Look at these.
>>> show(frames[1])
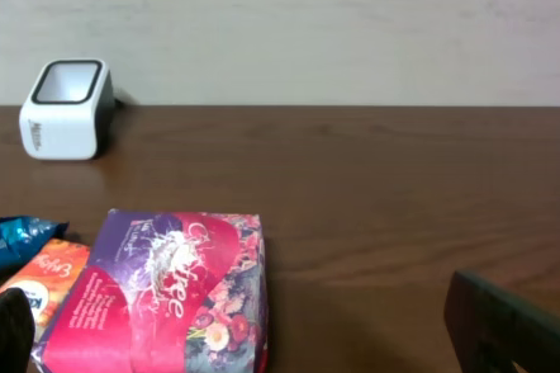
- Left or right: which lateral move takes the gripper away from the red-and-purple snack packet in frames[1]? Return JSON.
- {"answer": "right"}
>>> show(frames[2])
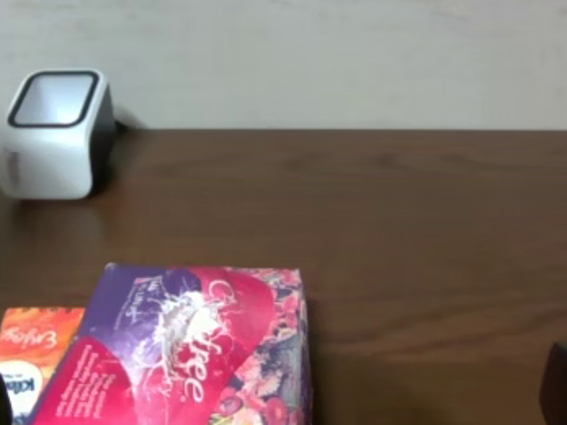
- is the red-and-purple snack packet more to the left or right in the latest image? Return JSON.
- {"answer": "left"}
